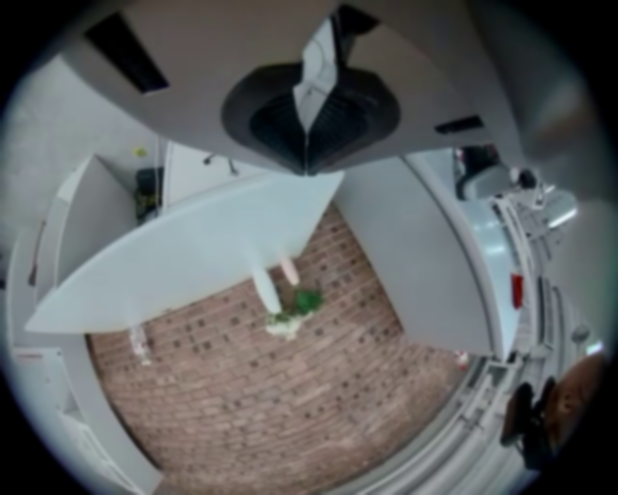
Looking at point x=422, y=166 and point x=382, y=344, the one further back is point x=382, y=344.
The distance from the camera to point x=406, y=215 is 19.4 in.
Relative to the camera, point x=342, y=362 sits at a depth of 26.4 in.
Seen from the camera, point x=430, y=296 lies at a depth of 19.5 in.
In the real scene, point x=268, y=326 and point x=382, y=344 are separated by 27.2 in, point to point.
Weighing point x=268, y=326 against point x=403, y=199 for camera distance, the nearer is point x=403, y=199.
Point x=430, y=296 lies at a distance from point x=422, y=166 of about 20.0 in.
